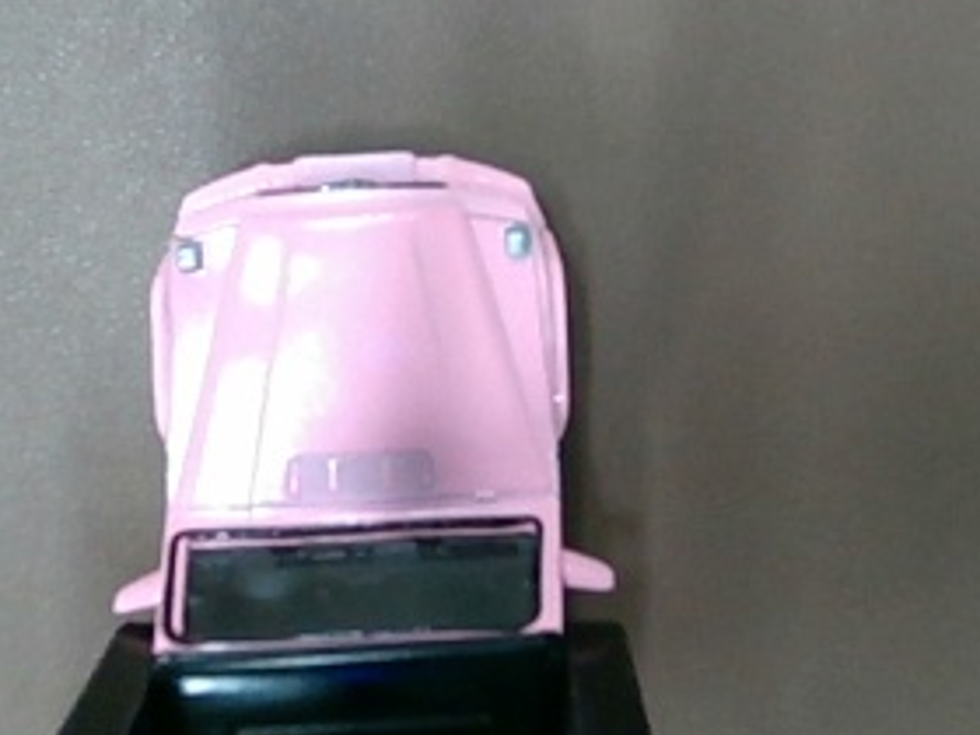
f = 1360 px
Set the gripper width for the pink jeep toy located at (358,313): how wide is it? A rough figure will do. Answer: About 5 cm.
